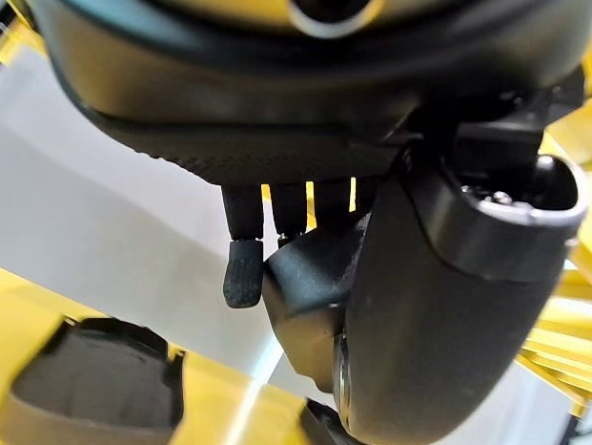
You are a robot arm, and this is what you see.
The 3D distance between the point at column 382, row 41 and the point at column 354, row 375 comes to 3.5 in.
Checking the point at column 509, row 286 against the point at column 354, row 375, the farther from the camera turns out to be the point at column 354, row 375.
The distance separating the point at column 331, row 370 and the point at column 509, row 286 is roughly 3.1 in.
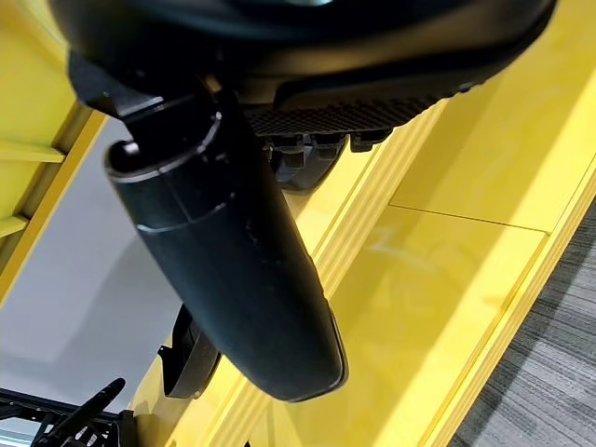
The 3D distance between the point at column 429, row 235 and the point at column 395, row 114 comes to 20.1 in.
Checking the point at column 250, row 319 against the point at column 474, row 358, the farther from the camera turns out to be the point at column 474, row 358.
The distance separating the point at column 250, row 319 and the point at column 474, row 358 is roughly 16.6 in.
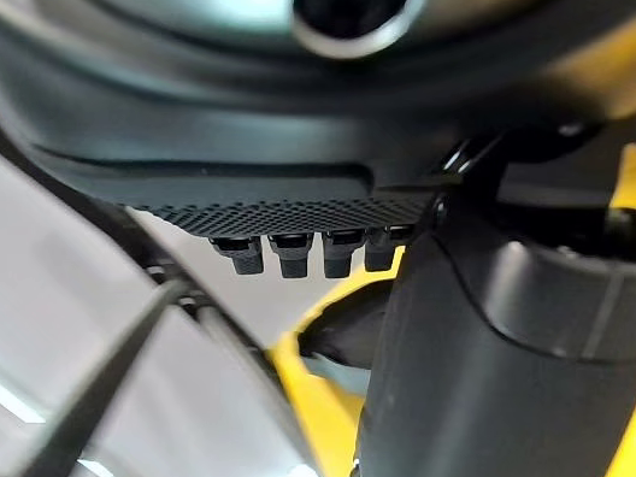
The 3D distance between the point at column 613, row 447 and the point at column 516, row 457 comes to 0.6 in.
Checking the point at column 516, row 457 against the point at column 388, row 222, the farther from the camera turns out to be the point at column 388, row 222.
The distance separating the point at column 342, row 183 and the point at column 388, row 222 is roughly 1.1 in.
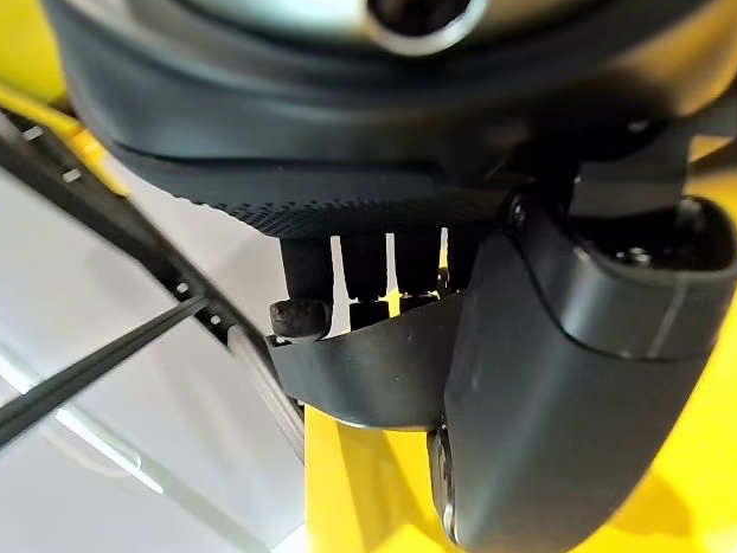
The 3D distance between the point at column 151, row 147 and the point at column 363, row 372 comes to 2.8 in.
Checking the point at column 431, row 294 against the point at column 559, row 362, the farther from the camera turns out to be the point at column 431, row 294.
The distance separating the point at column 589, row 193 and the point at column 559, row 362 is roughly 1.0 in.
